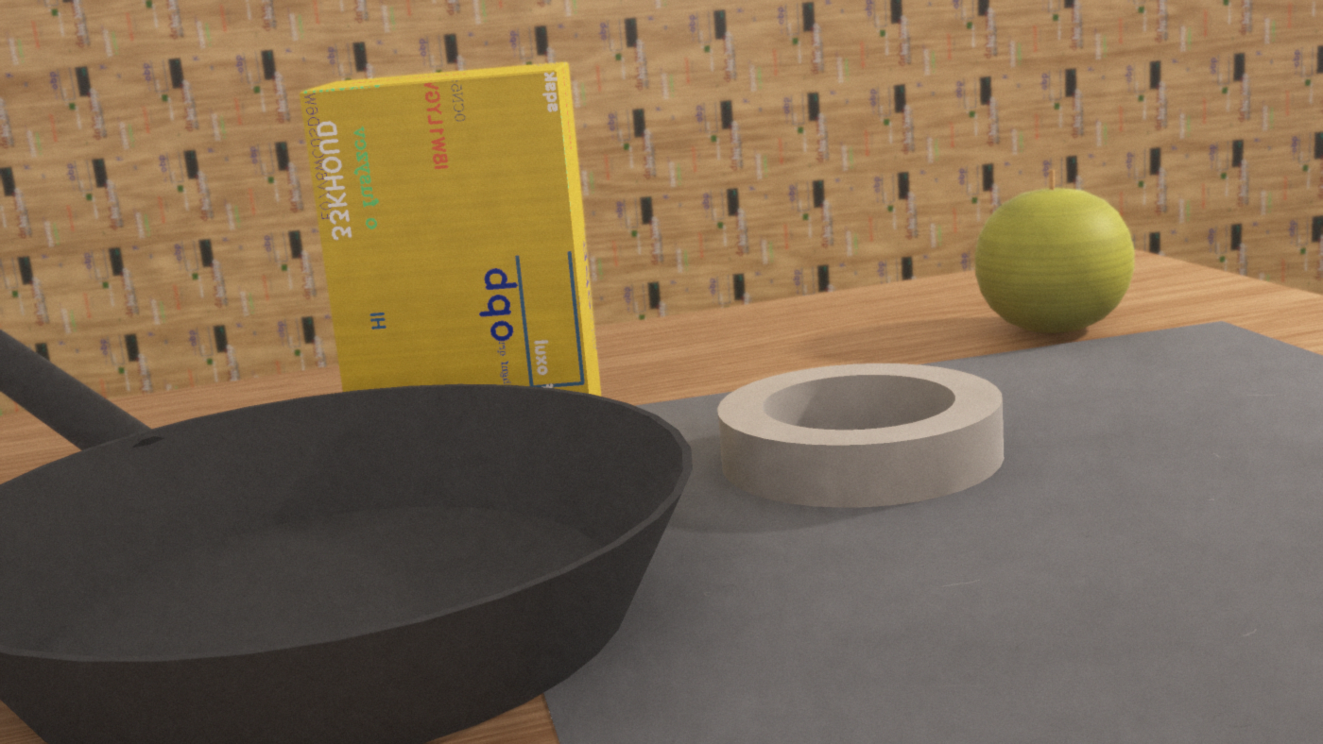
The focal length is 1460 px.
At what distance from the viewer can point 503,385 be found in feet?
1.855

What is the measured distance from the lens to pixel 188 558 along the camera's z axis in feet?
1.732

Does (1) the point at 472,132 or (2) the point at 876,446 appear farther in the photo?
(1) the point at 472,132

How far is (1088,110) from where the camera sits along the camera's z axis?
145.86 inches

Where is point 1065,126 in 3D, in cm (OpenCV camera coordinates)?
(102.7, -62.6, 371.0)

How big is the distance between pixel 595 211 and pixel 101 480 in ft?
10.402

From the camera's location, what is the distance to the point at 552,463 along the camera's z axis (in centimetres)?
54.2

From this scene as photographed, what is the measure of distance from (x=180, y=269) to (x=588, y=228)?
3.323 ft

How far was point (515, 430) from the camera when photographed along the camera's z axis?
1.824 ft

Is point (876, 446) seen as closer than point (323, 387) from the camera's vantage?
Yes

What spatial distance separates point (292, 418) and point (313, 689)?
224 millimetres

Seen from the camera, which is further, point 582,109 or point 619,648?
point 582,109

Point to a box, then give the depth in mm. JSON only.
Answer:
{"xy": [454, 228], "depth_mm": 582}

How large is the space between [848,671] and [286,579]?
0.203 metres

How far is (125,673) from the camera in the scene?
352 mm

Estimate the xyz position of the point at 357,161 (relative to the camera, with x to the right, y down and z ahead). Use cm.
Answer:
(-12.0, -8.3, 57.6)

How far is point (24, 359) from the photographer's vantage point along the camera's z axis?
0.604 m

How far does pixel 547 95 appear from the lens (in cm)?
56.8
